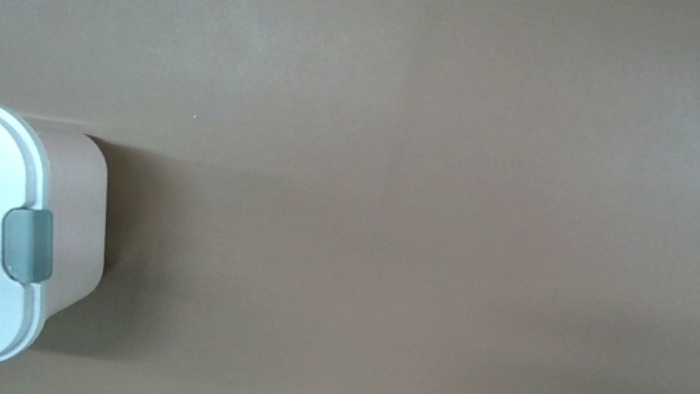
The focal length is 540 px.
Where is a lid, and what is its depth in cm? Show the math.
Location: (13, 163)
Edges: (15, 114), (15, 354)
Span in the image = 354 − 114 = 240 px
Actual span ≈ 21.5 cm
Depth = focal length × actual span / span in the image = 540 × 21.5 / 240 = 48.4 cm
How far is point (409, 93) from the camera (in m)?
0.59
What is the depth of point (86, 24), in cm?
59.0
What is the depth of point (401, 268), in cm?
62.1
